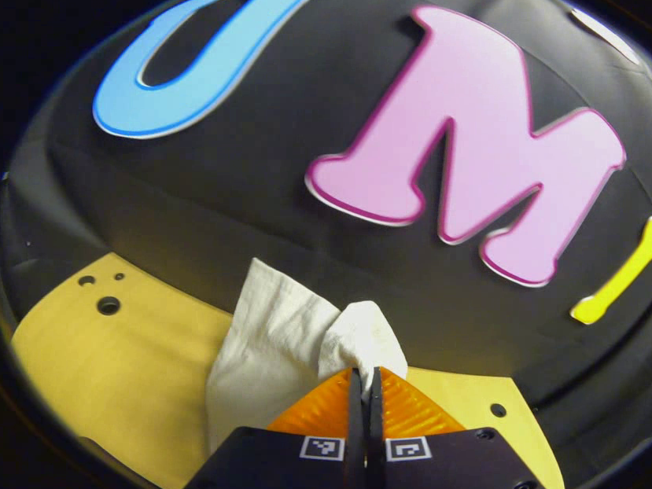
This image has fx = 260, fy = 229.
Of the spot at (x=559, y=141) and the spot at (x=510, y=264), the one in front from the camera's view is the spot at (x=559, y=141).
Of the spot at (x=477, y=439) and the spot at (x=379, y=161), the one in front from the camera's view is the spot at (x=477, y=439).
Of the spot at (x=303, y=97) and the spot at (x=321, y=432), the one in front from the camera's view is the spot at (x=321, y=432).
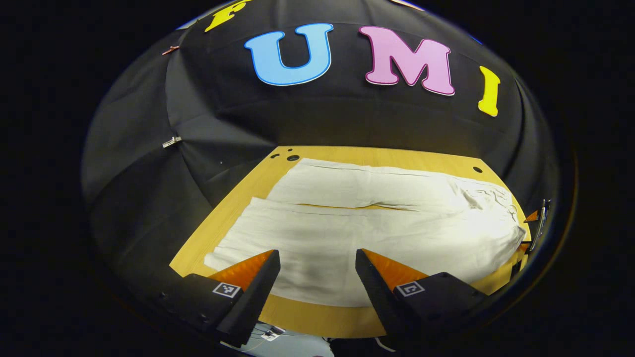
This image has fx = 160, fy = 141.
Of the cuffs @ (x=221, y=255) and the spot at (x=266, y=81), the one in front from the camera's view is the cuffs @ (x=221, y=255).
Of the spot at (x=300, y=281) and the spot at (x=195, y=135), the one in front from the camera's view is the spot at (x=300, y=281).
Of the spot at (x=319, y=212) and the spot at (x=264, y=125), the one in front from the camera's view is the spot at (x=319, y=212).
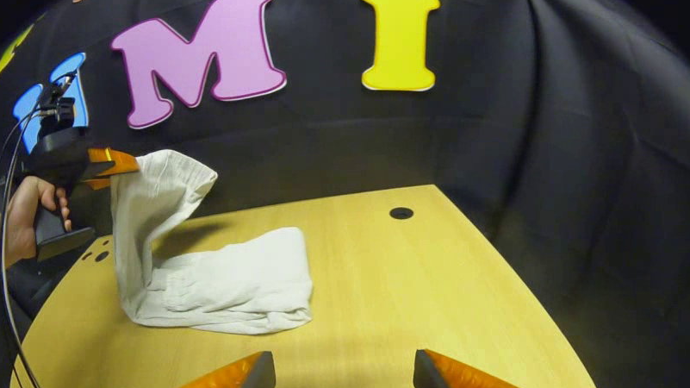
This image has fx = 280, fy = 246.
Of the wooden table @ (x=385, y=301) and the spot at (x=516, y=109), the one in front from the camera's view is the wooden table @ (x=385, y=301).
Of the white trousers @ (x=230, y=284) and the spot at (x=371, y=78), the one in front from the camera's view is the white trousers @ (x=230, y=284).
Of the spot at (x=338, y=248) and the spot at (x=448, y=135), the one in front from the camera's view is the spot at (x=338, y=248).
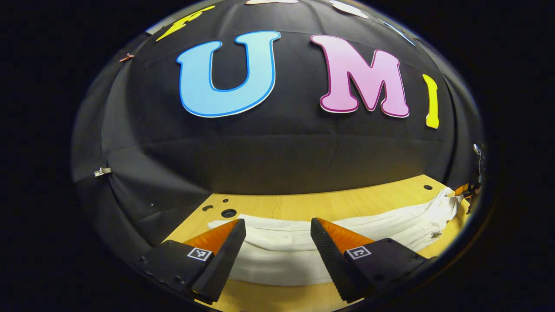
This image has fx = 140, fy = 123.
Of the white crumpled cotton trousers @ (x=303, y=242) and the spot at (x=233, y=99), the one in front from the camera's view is the white crumpled cotton trousers @ (x=303, y=242).
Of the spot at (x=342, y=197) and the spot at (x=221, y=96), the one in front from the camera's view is the spot at (x=221, y=96).
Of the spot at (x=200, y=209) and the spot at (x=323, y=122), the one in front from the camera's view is the spot at (x=323, y=122).
